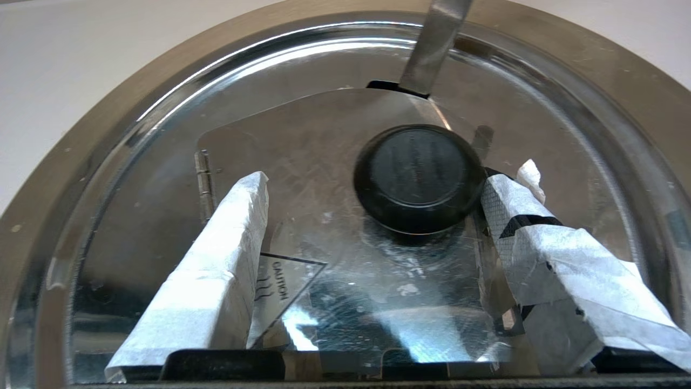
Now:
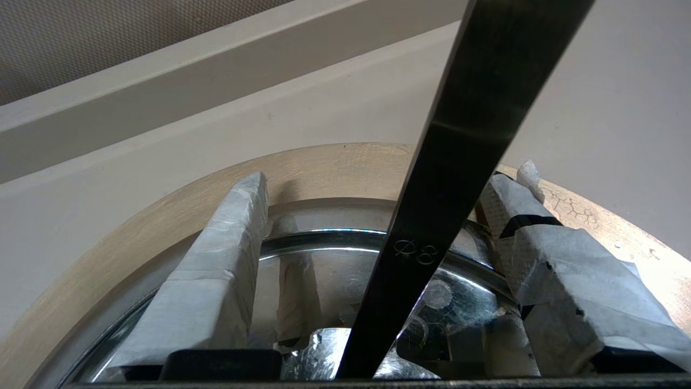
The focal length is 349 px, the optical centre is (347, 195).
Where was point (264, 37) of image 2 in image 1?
out of view
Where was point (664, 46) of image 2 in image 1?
out of view
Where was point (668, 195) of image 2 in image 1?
out of view
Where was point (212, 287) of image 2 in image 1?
on the gripper
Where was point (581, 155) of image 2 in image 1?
[637, 26]
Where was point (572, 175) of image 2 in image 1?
[624, 37]
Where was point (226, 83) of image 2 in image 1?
out of view
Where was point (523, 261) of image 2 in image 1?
on the gripper
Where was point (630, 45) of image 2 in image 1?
out of view
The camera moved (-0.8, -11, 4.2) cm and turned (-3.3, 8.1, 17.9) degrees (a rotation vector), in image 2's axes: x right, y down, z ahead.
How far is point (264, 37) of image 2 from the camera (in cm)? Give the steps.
In image 1: out of view, so can't triangulate
Depth by eye ≈ 14.8 cm
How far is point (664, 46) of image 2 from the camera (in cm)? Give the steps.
In image 1: out of view, so can't triangulate
Depth by eye ≈ 14.6 cm
